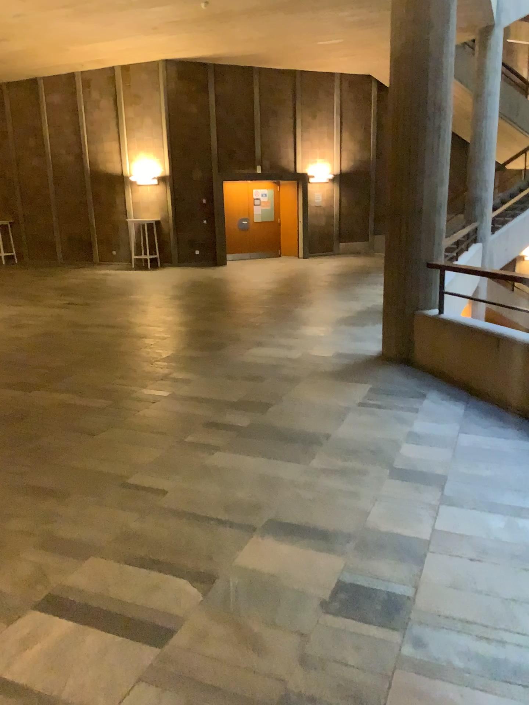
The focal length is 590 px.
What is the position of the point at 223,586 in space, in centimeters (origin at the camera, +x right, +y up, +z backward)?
(-16, -97, -235)

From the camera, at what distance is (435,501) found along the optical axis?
296cm

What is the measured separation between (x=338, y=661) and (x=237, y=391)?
2918mm

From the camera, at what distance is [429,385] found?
4.82 metres

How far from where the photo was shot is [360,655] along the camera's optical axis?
6.47ft

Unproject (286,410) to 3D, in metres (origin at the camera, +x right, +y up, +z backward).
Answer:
(0.17, -0.48, -4.31)

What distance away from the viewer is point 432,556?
2508 mm

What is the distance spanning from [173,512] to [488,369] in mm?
2685

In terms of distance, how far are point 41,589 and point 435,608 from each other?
1545mm

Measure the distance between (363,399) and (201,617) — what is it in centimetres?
260

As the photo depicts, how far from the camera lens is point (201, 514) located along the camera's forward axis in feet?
9.50

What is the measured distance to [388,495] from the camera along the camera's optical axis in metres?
3.03

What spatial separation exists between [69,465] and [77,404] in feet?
3.70

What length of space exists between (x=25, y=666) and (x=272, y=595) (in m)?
0.90

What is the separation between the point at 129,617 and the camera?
218 centimetres

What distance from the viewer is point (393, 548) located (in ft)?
8.45

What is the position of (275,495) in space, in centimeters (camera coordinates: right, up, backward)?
(6, -79, -307)

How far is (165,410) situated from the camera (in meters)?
4.38
